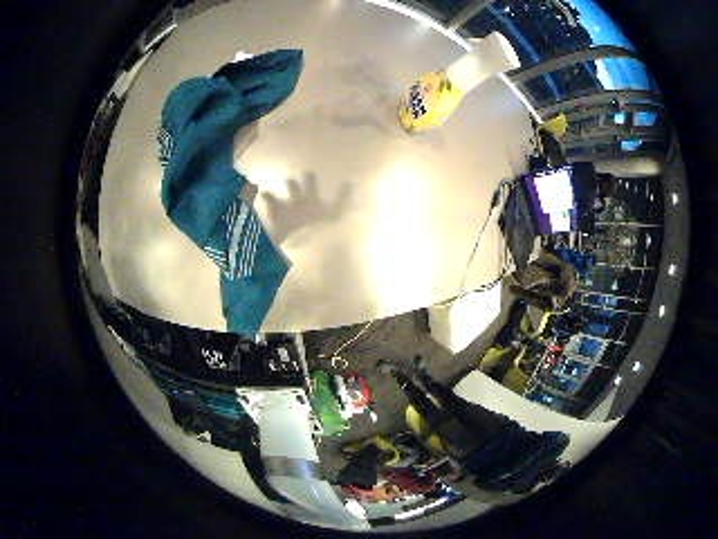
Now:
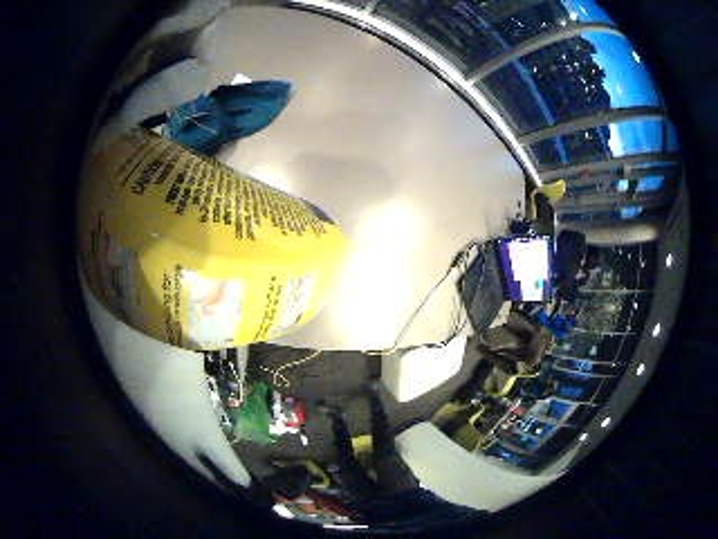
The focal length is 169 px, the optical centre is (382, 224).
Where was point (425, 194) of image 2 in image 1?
[457, 139]
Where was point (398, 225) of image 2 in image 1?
[443, 173]
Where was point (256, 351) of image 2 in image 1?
[311, 341]
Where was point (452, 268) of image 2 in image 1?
[492, 208]
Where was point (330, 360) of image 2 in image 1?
[383, 328]
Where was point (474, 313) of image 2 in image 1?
[515, 250]
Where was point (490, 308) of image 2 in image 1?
[526, 244]
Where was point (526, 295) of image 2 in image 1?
[555, 226]
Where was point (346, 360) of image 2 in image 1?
[397, 323]
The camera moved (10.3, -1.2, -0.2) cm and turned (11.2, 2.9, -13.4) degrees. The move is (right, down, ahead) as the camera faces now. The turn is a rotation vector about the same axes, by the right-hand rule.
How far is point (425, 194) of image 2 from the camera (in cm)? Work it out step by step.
Same point in image 1: (457, 139)
Lens distortion: too large to triangulate
Depth ≈ 45.0 cm
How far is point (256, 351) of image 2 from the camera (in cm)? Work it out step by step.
Same point in image 1: (311, 341)
Lens distortion: too large to triangulate
Depth ≈ 71.2 cm
